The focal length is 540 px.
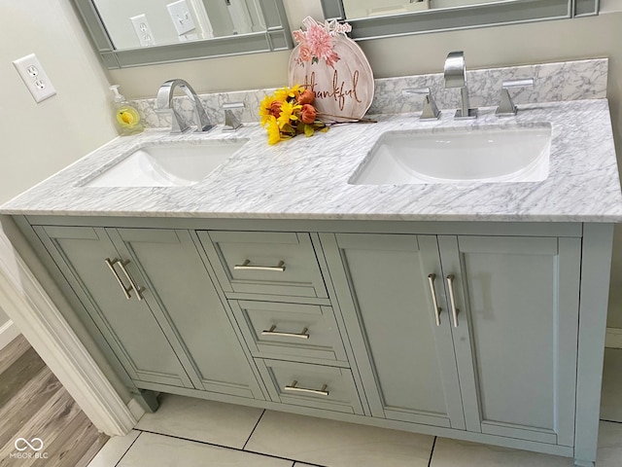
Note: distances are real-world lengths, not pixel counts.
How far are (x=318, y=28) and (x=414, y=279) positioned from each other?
74 centimetres

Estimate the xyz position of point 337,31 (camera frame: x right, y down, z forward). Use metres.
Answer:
(0.07, -0.54, 1.46)

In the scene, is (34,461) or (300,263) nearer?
(300,263)

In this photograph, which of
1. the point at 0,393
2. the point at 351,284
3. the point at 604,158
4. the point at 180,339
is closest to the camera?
the point at 604,158

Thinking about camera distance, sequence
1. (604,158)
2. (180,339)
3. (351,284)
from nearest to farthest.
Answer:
(604,158) < (351,284) < (180,339)

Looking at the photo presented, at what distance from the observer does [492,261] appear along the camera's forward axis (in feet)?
3.63

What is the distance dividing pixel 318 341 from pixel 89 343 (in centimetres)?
84

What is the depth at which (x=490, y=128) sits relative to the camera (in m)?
1.34

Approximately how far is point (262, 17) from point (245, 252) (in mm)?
699

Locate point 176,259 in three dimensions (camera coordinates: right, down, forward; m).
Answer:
(-0.37, 0.07, 1.47)

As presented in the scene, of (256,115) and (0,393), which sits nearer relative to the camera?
(256,115)

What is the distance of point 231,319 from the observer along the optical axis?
1.52 m

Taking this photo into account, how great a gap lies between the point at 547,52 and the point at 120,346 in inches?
61.0

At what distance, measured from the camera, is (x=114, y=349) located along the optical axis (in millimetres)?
1825

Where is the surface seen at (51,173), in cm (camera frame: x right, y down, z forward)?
(-81, -19, 170)

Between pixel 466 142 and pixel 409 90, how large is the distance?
201mm

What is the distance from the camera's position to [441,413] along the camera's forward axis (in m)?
1.44

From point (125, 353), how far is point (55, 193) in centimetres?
59

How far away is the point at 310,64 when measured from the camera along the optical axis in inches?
61.1

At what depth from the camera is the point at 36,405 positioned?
2162mm

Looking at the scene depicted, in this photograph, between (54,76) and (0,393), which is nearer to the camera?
(54,76)

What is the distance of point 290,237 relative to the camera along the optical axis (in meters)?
1.26

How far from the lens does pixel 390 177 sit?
142 centimetres
